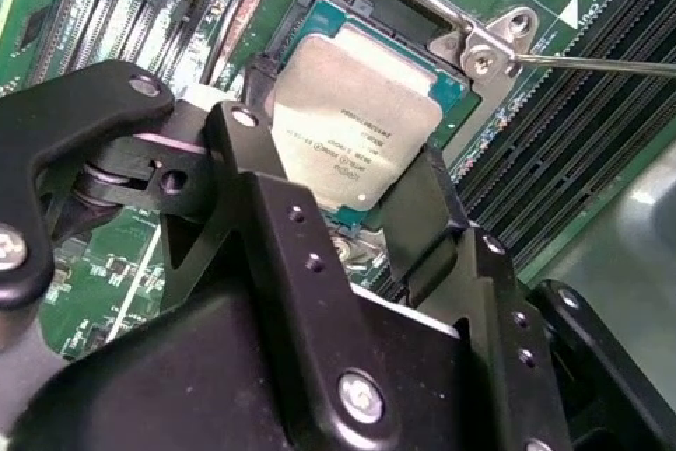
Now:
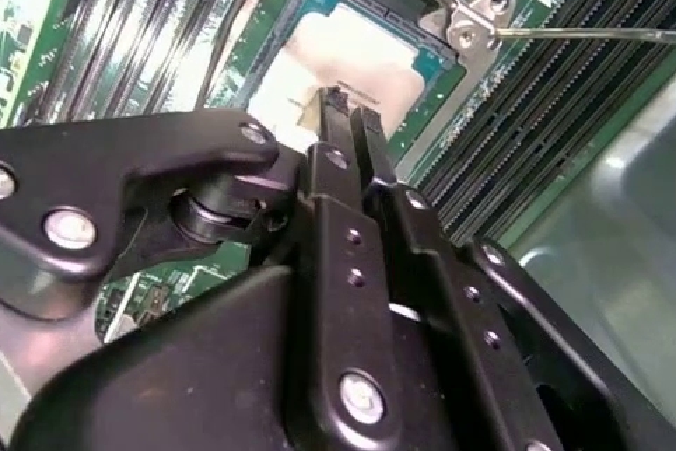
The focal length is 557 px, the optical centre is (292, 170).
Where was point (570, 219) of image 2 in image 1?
[593, 258]
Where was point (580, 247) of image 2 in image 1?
[604, 291]
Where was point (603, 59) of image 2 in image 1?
[635, 88]
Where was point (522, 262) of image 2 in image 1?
hidden
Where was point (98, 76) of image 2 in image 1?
hidden
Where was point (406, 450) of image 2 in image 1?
on the gripper
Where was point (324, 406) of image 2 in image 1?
on the gripper
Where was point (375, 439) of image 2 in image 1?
on the gripper
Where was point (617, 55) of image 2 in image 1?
[651, 82]
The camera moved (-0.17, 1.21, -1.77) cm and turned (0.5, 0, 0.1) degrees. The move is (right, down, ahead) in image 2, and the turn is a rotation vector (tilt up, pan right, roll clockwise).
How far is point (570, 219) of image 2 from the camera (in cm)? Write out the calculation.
Same point in image 1: (593, 258)
Lens distortion: small
With the camera's turn undone = (593, 258) rotated by (-0.5, 0, -0.1) degrees = (594, 262)
Parallax in y = 262 - 219 = 43 px
Pixels from centre = 262 - 170 = 92 px
Depth = (focal length * move down - pixels from centre * move ahead) / parallax = (557 * 1.21 - 92 * (-1.77)) / 43 = (673.97 - (-162.84)) / 43 = 836.81 / 43 = 19.5 cm
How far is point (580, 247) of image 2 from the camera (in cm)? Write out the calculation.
Same point in image 1: (604, 291)
Lens distortion: small
With the camera's turn undone = (604, 291) rotated by (-0.5, 0, -0.1) degrees = (605, 296)
Parallax in y = 296 - 247 = 49 px
Pixels from centre = 296 - 170 = 126 px
Depth = (focal length * move down - pixels from centre * move ahead) / parallax = (557 * 1.21 - 126 * (-1.77)) / 49 = (673.97 - (-223.02)) / 49 = 896.99 / 49 = 18.3 cm
